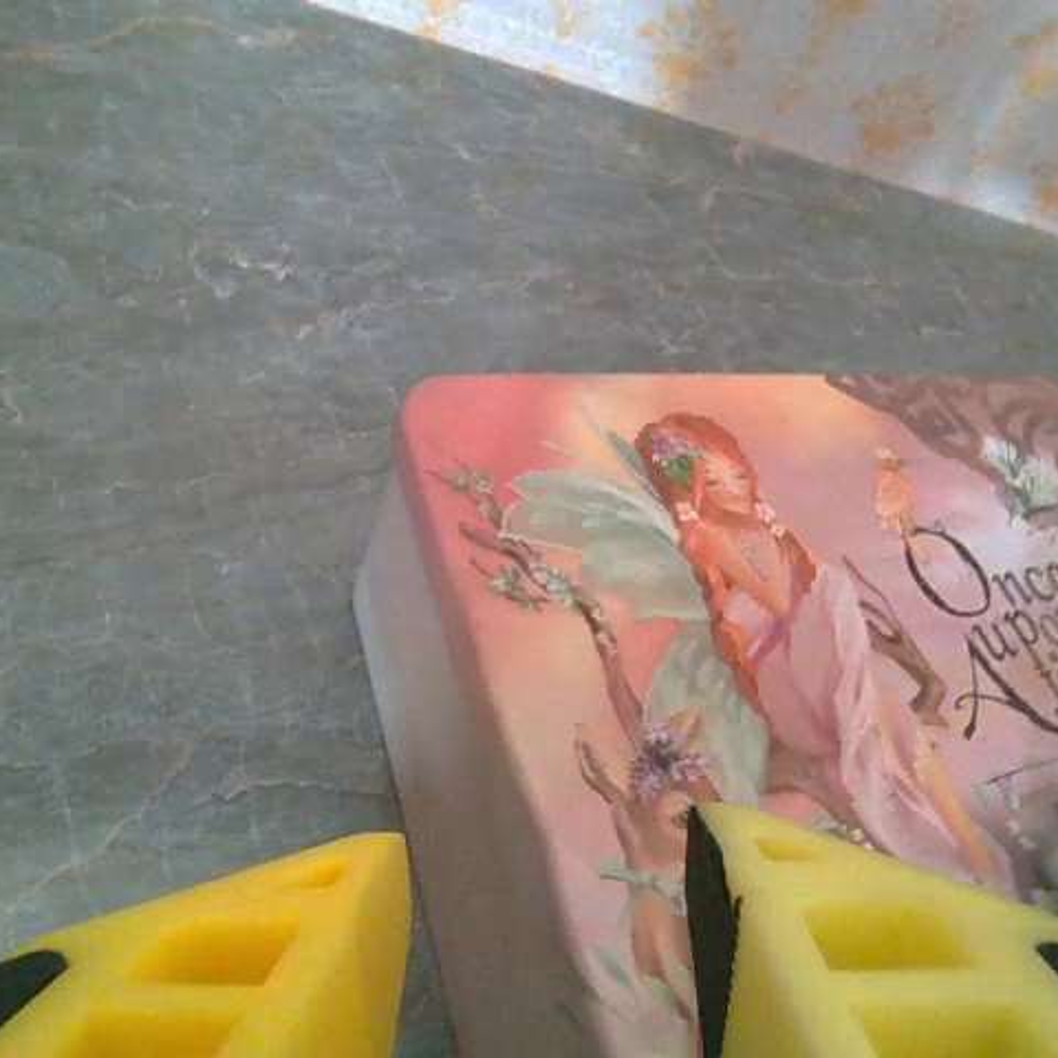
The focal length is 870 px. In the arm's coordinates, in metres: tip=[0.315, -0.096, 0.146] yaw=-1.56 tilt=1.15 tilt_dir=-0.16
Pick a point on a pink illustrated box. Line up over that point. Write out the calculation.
Pink illustrated box: pixel (887, 611)
Going straight down, the gripper lands at: (337, 1034)
Gap right in the image: about 0.106 m
Gap up in the image: about 0.084 m
Image right, in the arm's axes = (cos(yaw), sin(yaw)) = (cos(-1.56), sin(-1.56)) = (0.011, -1.000)
Image up, in the arm's axes = (-sin(yaw), cos(yaw)) = (1.000, 0.011)
Move = gap right * image right + gap up * image up = 0.106 * (0.011, -1.000) + 0.084 * (1.000, 0.011) = (0.085, -0.105) m
New position = tip + move = (0.315, -0.096) + (0.085, -0.105) = (0.400, -0.201) m
Length of the move = sqrt(0.085^2 + (-0.105)^2) = 0.135 m
Already lined up (within 0.02 m)? 0.135 >= 0.02, so no
